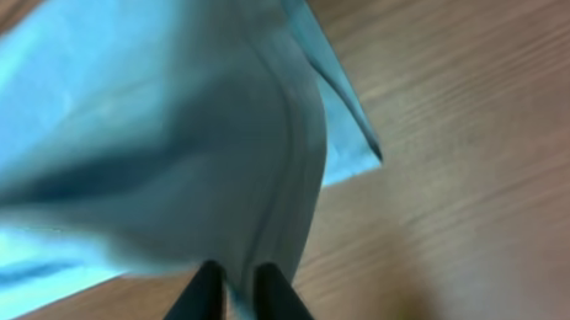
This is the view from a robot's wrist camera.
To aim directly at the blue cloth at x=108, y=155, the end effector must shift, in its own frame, down.
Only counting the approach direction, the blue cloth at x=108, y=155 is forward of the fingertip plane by 12.9cm.
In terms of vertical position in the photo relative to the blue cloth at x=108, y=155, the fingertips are further down.
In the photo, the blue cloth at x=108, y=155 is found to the left of the gripper.
